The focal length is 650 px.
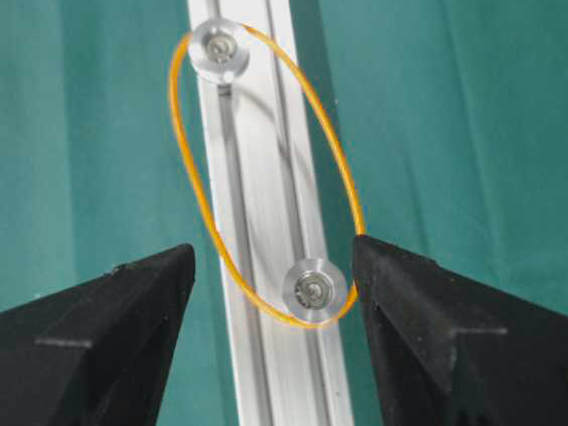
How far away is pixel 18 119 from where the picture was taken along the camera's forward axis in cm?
39.3

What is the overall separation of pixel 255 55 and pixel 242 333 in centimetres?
15.8

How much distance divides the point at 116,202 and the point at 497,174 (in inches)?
8.96

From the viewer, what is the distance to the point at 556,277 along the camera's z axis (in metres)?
0.384

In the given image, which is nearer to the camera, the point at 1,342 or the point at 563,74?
the point at 1,342

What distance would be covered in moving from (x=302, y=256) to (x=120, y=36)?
7.17 inches

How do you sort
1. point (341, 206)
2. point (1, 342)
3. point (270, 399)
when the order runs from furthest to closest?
point (341, 206), point (270, 399), point (1, 342)

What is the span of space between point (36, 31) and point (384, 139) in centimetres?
22.5

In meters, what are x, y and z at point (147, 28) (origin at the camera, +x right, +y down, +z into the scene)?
(-0.085, -0.115, 0.410)

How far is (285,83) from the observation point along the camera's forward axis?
0.377m

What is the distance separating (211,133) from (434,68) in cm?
14.8

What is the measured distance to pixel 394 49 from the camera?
1.351 feet

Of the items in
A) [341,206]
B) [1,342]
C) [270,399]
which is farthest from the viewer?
[341,206]

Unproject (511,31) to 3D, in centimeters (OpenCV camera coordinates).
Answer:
(14.3, -11.5, 42.0)

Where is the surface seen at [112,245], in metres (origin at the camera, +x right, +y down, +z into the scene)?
(-0.100, 0.019, 0.377)

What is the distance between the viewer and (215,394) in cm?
36.0

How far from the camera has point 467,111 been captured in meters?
0.405

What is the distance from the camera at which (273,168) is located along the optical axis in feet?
1.191

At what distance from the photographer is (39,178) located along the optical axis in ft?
1.261

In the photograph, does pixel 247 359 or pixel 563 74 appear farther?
pixel 563 74

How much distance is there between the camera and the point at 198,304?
1.217ft

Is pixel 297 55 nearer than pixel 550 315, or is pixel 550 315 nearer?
pixel 550 315

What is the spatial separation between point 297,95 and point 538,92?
0.154m
